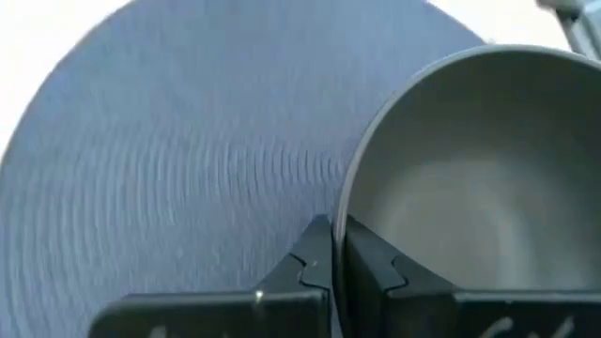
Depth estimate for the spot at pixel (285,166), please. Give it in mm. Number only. 189
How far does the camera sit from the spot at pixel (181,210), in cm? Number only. 16.7
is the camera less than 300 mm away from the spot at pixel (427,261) yes
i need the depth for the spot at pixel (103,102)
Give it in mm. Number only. 177
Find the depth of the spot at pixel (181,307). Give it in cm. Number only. 3.5
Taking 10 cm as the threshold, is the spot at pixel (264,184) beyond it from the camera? yes
